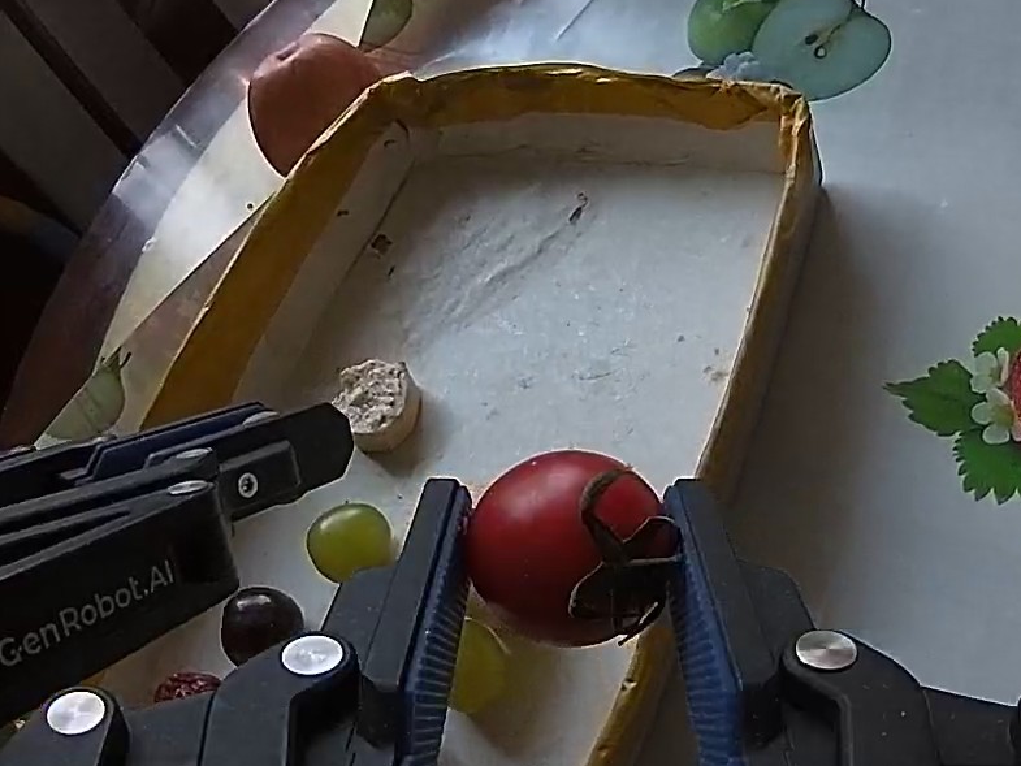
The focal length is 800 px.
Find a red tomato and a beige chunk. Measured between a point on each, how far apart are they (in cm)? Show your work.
Red tomato: at (528, 536), depth ≈ 10.2 cm
Beige chunk: at (377, 396), depth ≈ 26.4 cm
Offset across the image ≈ 5.8 cm
Depth offset = 26.4 - 10.2 = 16.2 cm
Straight-line distance = √(offset across the image² + depth offset²) = √(5.8² + 16.2²) = 17.2 cm
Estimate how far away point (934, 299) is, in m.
0.227
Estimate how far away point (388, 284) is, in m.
0.313
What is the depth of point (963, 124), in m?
0.256
